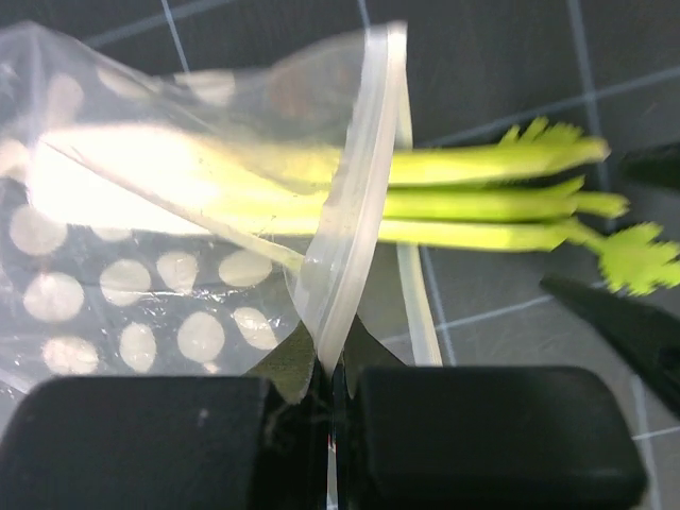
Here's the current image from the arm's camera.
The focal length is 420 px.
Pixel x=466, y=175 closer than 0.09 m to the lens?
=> no
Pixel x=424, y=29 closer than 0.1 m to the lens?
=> no
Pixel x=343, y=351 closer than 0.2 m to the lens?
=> yes
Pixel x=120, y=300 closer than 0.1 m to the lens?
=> no
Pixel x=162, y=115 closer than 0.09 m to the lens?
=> no
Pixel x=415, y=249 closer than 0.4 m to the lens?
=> yes
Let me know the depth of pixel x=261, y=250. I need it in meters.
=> approx. 0.225 m
